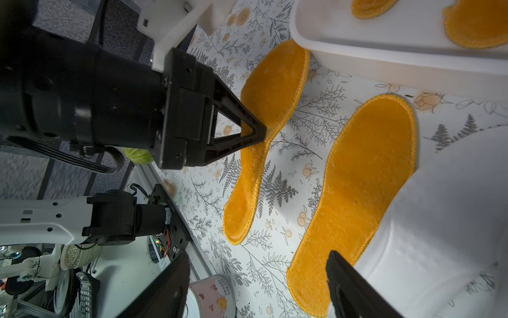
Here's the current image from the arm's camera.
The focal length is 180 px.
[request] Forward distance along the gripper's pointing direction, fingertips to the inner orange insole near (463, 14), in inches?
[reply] 5.6 in along the approach axis.
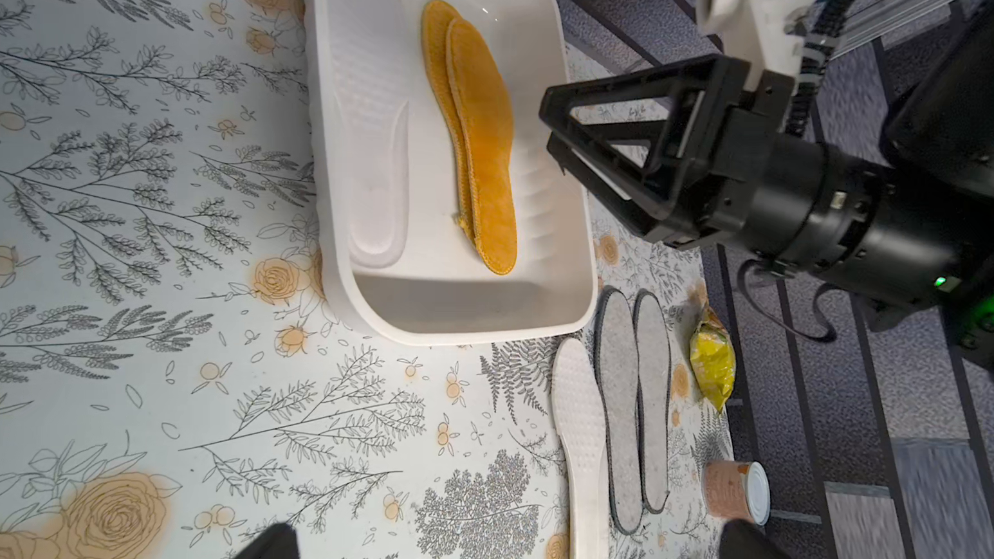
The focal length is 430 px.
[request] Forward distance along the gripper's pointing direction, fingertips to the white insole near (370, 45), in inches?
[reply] 12.0 in along the approach axis.
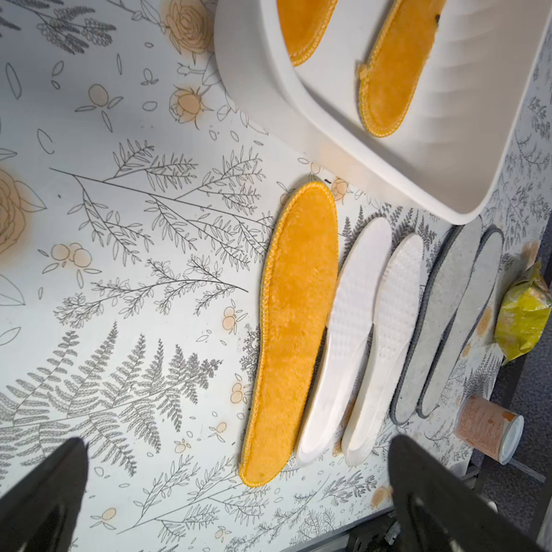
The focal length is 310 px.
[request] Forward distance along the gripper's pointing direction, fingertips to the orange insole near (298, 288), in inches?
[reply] 5.9 in along the approach axis.
